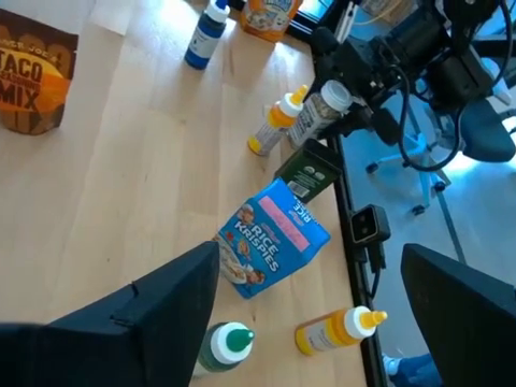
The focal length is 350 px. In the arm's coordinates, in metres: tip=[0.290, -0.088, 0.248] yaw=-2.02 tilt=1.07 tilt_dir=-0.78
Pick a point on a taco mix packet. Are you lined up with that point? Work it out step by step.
Taco mix packet: at (19, 53)
Going straight down, the gripper lands at: (133, 376)
Error right in the picture ~ -0.159 m
Error up in the picture ~ 0.204 m
Picture right, in the arm's axes = (cos(yaw), sin(yaw)) = (cos(-2.02), sin(-2.02)) = (-0.434, -0.901)
Picture up, in the arm's axes = (-sin(yaw), cos(yaw)) = (0.901, -0.434)
Move = error right * picture right + error up * picture up = -0.159 * (-0.434, -0.901) + 0.204 * (0.901, -0.434) = (0.253, 0.055) m
New position = tip + move = (0.290, -0.088) + (0.253, 0.055) = (0.543, -0.033) m
Distance to move = sqrt(0.253**2 + 0.055**2) = 0.259 m
Lined up (within 0.02 m)? 0.259 >= 0.02, so no
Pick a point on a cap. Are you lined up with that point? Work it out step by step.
Cap: at (334, 92)
Going straight down, the gripper lands at: (133, 376)
Error right in the picture ~ 0.154 m
Error up in the picture ~ 0.337 m
Picture right, in the arm's axes = (cos(yaw), sin(yaw)) = (cos(-2.02), sin(-2.02)) = (-0.434, -0.901)
Picture up, in the arm's axes = (-sin(yaw), cos(yaw)) = (0.901, -0.434)
Move = error right * picture right + error up * picture up = 0.154 * (-0.434, -0.901) + 0.337 * (0.901, -0.434) = (0.237, -0.285) m
New position = tip + move = (0.290, -0.088) + (0.237, -0.285) = (0.527, -0.373) m
Distance to move = sqrt(0.237**2 + (-0.285)**2) = 0.371 m
Lined up (within 0.02 m)? 0.371 >= 0.02, so no
